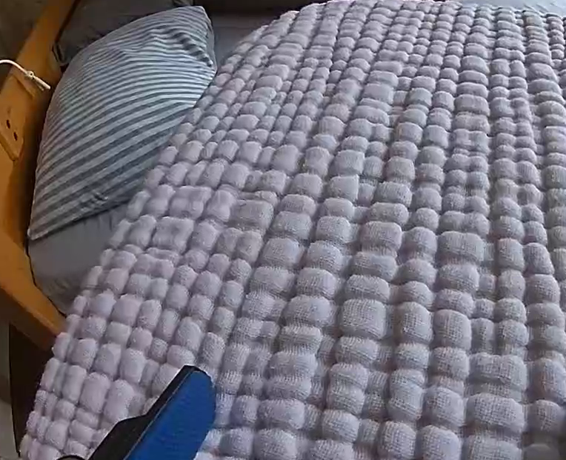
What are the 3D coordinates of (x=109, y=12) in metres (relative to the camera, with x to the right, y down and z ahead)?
(-0.543, -0.621, 1.160)

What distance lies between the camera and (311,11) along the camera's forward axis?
23.6cm

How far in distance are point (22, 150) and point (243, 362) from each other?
0.888 m

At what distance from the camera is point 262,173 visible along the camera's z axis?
6.27 inches

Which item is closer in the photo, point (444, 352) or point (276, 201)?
point (444, 352)

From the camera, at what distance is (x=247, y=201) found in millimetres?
152

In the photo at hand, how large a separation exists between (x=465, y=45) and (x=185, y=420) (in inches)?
7.60

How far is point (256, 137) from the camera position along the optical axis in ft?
0.564

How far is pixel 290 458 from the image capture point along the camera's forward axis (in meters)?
0.099

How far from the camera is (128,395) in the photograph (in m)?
0.119

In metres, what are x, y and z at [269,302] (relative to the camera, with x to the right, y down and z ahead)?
(-0.004, 0.020, 0.127)

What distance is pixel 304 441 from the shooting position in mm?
101

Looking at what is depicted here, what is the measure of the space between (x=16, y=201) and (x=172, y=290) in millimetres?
763

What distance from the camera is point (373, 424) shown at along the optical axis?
100 millimetres

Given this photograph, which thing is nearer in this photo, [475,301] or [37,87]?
[475,301]

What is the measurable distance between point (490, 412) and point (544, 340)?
2.5 centimetres

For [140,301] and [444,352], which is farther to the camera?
[140,301]
